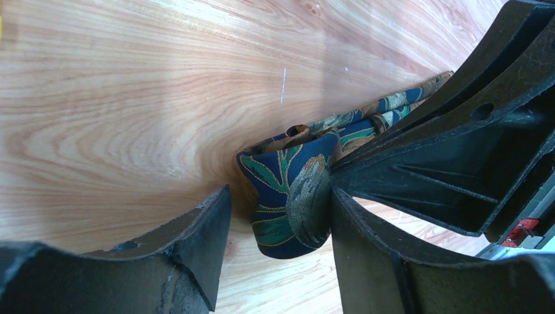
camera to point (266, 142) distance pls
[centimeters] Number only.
15.1
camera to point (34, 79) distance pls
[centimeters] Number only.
10.0
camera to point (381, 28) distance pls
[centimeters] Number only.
25.8
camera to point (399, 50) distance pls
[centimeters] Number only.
28.3
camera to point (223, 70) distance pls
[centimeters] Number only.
15.1
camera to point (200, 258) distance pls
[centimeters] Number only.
9.2
